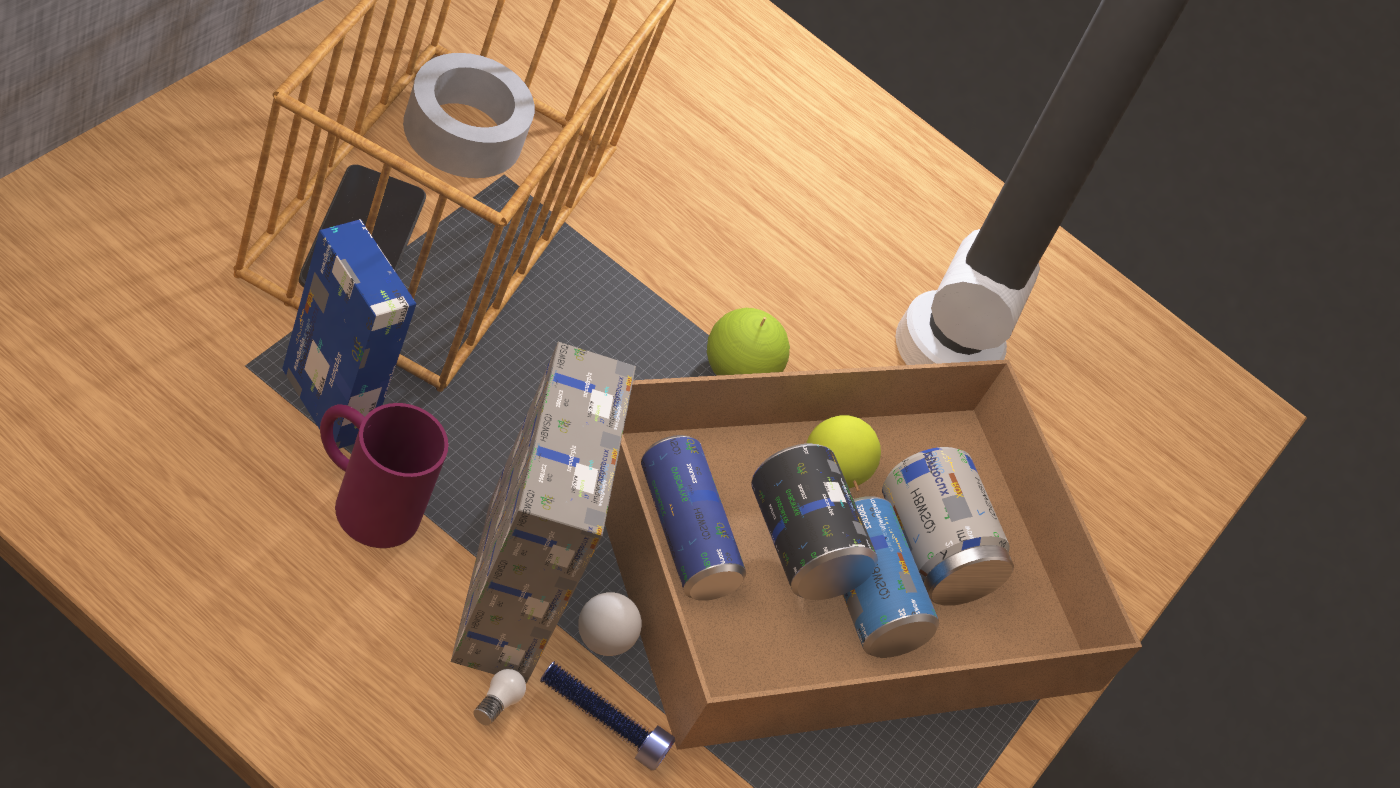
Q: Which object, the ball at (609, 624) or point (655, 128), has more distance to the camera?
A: Point (655, 128).
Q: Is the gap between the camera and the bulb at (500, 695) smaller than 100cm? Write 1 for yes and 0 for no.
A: 0
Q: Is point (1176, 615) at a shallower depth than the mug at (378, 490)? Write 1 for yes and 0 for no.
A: 0
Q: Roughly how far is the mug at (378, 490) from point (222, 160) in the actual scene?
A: 41cm.
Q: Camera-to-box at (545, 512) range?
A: 142cm.
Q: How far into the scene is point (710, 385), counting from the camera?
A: 174cm.
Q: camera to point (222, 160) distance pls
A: 180cm.
